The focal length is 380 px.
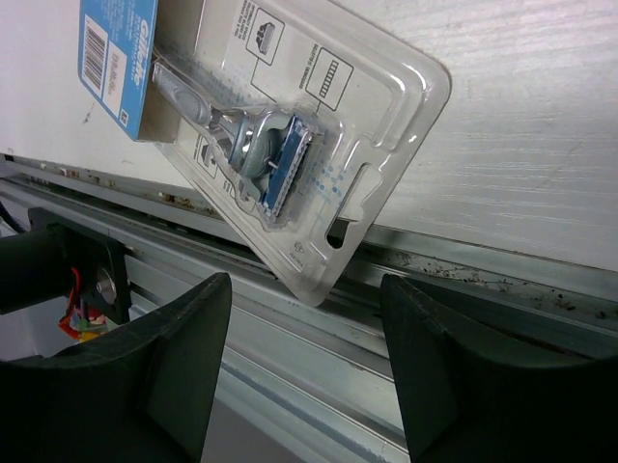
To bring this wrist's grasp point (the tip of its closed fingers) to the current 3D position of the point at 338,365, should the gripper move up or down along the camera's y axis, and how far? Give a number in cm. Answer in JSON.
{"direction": "down", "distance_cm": 3.9}

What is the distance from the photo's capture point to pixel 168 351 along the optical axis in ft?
0.288

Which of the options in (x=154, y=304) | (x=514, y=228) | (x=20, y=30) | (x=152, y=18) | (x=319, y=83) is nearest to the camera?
(x=514, y=228)

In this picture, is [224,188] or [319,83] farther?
[224,188]

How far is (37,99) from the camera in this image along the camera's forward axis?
0.331 meters

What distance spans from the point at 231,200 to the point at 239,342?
0.081 meters

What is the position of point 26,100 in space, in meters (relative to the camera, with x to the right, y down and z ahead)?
(-0.260, -0.120, 0.349)

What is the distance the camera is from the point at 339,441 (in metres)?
0.171

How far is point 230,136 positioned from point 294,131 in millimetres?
32

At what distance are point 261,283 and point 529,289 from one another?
0.115 m

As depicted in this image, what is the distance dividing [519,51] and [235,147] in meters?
0.096

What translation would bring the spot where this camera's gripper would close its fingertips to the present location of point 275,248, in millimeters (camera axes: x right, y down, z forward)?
(-11, -11, 17)

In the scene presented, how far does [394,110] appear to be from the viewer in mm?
118

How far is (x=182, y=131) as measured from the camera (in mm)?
195

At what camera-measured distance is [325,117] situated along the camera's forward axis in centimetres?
13.5

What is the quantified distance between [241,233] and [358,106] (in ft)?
0.280

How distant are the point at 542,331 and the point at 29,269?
1.134 ft

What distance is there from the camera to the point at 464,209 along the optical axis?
11.2 centimetres

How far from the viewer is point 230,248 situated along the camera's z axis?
0.218 metres

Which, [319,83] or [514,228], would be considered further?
[319,83]

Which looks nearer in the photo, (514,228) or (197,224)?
(514,228)

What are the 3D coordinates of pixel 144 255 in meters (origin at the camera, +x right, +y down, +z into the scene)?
(-0.113, 0.017, 0.264)

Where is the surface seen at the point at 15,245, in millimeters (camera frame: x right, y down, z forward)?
(-234, 12, 303)

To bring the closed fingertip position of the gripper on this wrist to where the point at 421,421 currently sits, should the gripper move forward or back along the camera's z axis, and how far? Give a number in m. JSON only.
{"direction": "back", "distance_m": 0.051}

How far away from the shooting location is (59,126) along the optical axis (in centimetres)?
31.1

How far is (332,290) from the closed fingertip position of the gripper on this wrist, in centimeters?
2.2

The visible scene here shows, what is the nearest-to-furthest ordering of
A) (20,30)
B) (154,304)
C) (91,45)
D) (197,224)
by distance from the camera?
(91,45)
(197,224)
(154,304)
(20,30)
